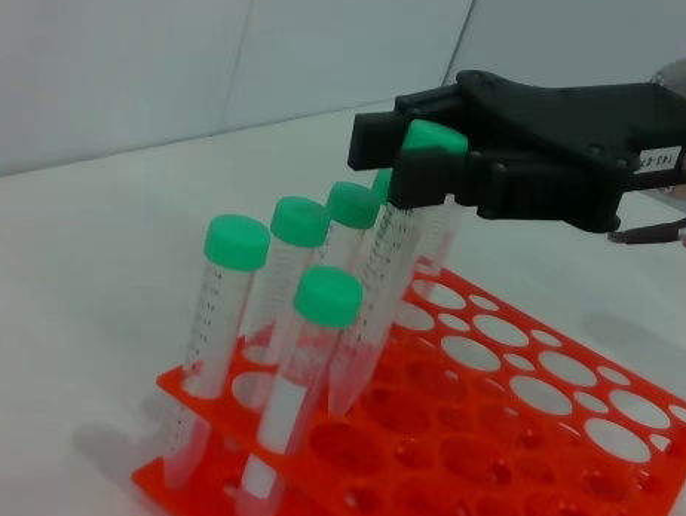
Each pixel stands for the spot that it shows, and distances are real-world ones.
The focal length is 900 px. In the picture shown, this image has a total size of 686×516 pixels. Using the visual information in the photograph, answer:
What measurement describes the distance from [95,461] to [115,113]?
11.85 inches

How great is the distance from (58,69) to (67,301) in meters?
0.163

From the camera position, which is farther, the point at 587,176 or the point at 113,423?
the point at 113,423

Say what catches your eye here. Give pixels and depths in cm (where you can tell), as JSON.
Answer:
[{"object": "orange-red rack", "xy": [521, 484], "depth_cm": 34.9}, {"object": "tube", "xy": [386, 255]}]

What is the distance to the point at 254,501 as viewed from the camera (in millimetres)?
316

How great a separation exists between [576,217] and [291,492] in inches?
5.79

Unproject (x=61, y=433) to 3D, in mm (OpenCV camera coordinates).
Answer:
(-112, 70, 359)

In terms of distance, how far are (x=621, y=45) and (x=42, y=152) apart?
0.605m

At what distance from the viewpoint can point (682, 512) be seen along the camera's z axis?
0.450m

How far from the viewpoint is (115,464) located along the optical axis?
0.353 m

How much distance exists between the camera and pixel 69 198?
533 millimetres

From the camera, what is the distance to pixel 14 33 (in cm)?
49.3

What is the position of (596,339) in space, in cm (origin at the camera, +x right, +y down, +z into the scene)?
(16.5, 5.4, 59.4)

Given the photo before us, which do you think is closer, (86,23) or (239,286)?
(239,286)

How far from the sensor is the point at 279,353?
0.348 metres

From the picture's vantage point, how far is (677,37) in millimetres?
890

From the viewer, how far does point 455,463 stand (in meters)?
0.342

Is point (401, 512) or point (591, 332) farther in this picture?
point (591, 332)
